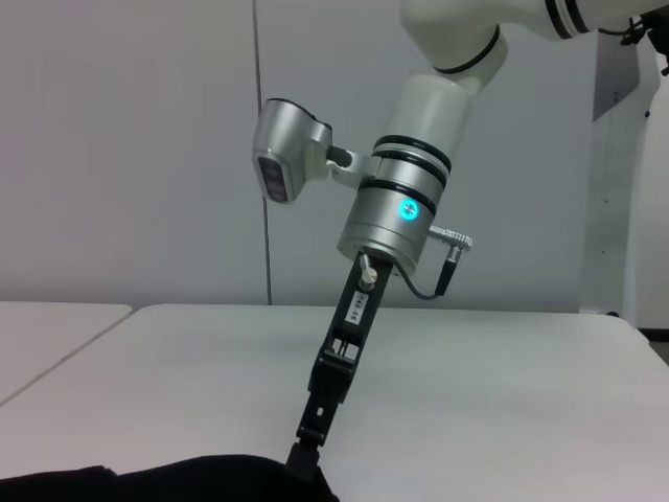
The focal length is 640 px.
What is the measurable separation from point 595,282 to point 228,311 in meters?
1.455

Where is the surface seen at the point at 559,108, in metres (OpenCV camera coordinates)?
(0.260, -0.164, 0.720)

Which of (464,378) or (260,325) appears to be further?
(260,325)

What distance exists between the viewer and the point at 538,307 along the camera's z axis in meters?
0.768

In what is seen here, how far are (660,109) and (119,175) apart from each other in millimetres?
1621

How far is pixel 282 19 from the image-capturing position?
2.406ft

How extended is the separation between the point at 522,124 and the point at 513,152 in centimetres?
3.1

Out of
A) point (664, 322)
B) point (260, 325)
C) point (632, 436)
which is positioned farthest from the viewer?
point (664, 322)

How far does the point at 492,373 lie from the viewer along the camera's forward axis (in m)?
0.582

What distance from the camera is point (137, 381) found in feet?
1.922

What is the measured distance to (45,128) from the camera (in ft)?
2.613

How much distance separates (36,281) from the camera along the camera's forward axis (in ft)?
2.783

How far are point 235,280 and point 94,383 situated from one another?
264mm

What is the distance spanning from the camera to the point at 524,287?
2.517 feet

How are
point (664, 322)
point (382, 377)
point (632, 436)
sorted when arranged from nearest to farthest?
point (632, 436), point (382, 377), point (664, 322)

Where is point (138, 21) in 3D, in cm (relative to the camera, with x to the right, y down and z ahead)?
(-22.1, -27.3, 75.3)

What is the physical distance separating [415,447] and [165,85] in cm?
52.6

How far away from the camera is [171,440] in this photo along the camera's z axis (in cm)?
47.8

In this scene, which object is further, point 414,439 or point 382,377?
point 382,377

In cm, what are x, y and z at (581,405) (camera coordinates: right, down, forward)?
(20.5, 12.2, 51.8)

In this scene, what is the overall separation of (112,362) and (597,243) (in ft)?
5.272

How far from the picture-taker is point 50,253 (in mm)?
836
